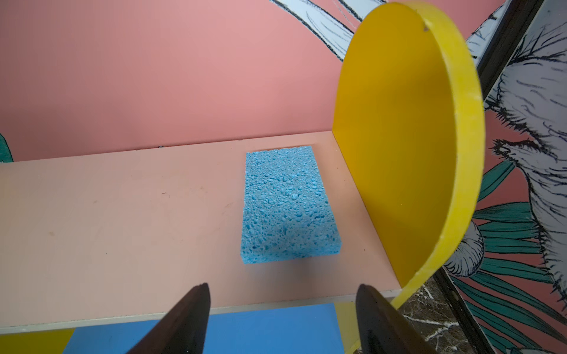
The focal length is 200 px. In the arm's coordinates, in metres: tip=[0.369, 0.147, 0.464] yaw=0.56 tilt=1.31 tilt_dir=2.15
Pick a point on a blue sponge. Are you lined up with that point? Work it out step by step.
Blue sponge: pixel (288, 223)
Spot straight below the gripper: (286, 327)
Error right in the image ≈ 0.005 m
Error up in the image ≈ 0.062 m
Image right, in the arm's axes = (cos(yaw), sin(yaw)) = (cos(0.56), sin(0.56)) = (0.847, 0.531)
Image up, in the arm's axes = (-sin(yaw), cos(yaw)) = (-0.531, 0.847)
Move = error right × image right + error up × image up = 0.005 × (0.847, 0.531) + 0.062 × (-0.531, 0.847) = (-0.029, 0.055) m
New position = tip + move = (0.369, 0.147) + (-0.029, 0.055) = (0.340, 0.202) m
Length of the move = √((-0.029)² + 0.055²) = 0.062 m
Lined up (within 0.02 m)? 0.062 ≥ 0.02, so no
